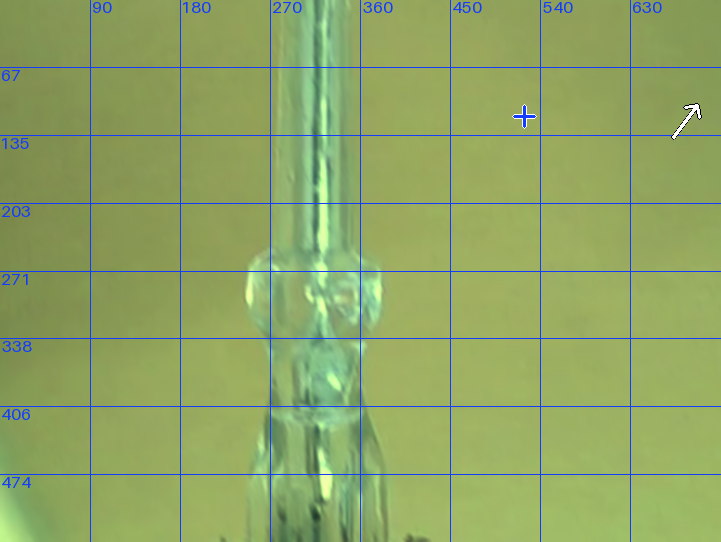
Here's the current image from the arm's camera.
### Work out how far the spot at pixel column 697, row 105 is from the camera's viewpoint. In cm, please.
28 centimeters

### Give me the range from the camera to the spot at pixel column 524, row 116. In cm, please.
25 centimeters

